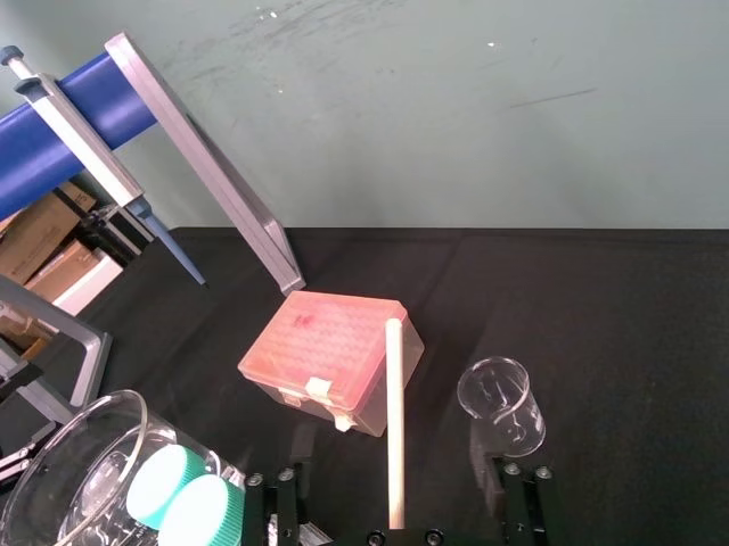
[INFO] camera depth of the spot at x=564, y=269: 34.2 cm
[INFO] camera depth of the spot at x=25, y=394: 45.5 cm
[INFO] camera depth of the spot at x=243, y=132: 95.6 cm
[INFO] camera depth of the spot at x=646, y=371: 26.2 cm
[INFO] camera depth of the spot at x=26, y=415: 57.0 cm
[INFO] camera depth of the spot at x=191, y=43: 82.5 cm
